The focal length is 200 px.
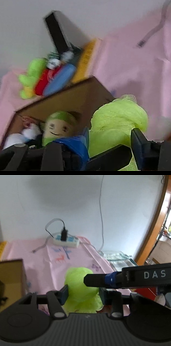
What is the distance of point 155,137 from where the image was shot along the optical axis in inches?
13.42

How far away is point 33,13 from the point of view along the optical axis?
30.56 inches

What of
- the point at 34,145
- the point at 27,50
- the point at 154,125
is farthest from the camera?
the point at 27,50

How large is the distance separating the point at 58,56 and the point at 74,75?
0.139 meters

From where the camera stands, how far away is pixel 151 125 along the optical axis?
1.204ft

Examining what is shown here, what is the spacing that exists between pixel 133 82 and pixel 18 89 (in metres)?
0.674

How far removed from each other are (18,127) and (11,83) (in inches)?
19.23

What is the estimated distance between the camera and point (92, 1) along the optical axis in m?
0.677

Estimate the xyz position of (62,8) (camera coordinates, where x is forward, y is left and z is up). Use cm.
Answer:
(72.9, 9.2, 29.1)

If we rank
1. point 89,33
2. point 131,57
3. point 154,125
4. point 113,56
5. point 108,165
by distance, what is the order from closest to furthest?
1. point 108,165
2. point 154,125
3. point 131,57
4. point 113,56
5. point 89,33

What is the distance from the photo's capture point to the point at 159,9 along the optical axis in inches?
24.57

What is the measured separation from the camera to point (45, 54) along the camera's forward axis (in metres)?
0.928

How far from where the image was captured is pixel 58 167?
0.072 m

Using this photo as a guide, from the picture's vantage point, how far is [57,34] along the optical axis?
76.1 centimetres

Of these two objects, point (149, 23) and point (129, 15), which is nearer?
point (149, 23)

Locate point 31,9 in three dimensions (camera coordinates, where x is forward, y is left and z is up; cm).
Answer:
(76.3, 22.8, 30.6)

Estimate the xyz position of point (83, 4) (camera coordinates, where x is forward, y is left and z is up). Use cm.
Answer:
(69.6, 1.1, 29.4)

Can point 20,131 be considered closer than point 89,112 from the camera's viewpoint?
No

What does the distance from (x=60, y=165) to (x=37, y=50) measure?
0.894 m

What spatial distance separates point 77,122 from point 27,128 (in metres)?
0.158

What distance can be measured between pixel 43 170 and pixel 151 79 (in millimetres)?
417

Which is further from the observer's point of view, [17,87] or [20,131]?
[17,87]

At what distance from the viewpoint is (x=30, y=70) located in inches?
34.94
